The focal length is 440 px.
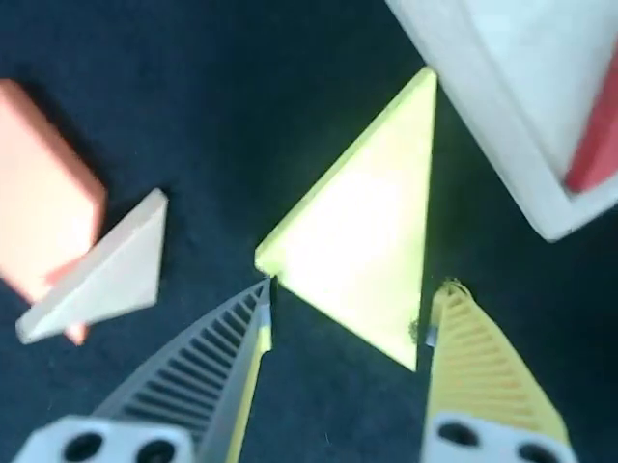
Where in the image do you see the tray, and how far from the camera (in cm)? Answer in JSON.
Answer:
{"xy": [473, 87], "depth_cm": 10.7}

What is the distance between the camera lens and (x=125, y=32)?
0.322ft

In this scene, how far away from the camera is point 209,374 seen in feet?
0.295

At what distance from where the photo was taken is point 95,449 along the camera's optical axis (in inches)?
2.77

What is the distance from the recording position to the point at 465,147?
0.116m

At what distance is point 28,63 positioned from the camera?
0.100 meters

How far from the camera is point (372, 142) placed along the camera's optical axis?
110 mm

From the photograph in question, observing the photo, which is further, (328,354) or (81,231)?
(328,354)

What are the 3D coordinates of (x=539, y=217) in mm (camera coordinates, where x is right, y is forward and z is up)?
(68, 125, 2)

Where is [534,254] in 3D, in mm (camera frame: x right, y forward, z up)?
(72, 134, -9)

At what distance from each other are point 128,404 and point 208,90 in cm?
7.0

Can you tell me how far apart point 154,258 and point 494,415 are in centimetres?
8.8

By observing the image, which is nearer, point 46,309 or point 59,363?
point 46,309

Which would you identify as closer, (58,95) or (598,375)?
(58,95)

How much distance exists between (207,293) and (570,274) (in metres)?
0.114

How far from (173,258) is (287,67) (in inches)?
2.46

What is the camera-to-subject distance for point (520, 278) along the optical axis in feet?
0.455

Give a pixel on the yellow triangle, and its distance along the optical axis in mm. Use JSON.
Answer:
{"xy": [372, 232], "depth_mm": 124}

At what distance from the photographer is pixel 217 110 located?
0.108 m
